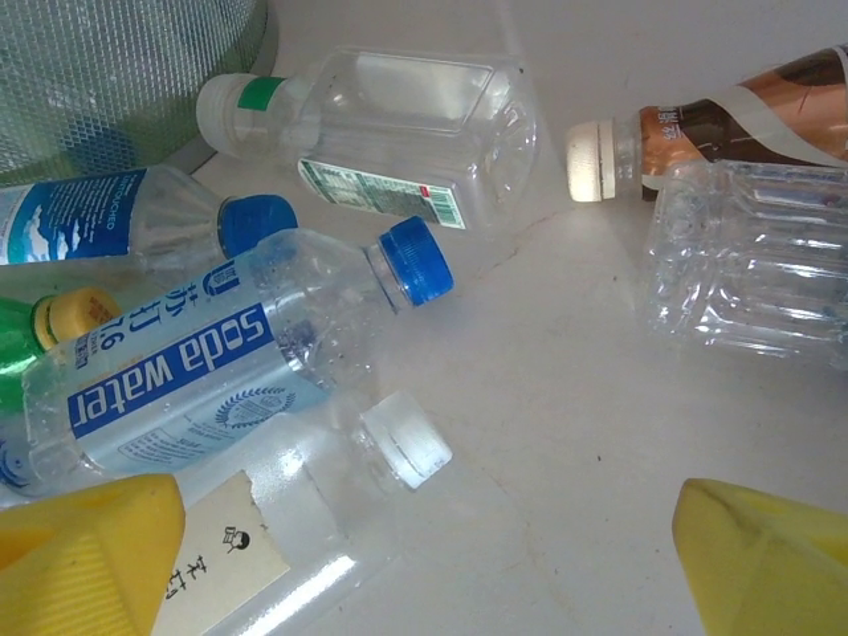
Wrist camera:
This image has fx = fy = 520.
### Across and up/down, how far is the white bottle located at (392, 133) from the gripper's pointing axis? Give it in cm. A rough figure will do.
1 centimetre left, 5 centimetres up

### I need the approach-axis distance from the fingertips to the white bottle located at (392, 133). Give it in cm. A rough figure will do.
14 centimetres

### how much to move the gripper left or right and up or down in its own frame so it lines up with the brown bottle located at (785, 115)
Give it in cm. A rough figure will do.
12 centimetres right, 6 centimetres up

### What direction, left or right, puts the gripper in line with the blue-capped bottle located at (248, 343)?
left

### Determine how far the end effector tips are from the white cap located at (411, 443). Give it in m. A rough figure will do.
0.07 metres

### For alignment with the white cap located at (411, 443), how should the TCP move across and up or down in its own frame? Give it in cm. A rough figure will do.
1 centimetre left, 4 centimetres down

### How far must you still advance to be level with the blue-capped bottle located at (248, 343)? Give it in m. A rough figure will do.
0.08 metres

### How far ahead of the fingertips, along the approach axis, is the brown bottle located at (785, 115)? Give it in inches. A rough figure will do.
5 inches

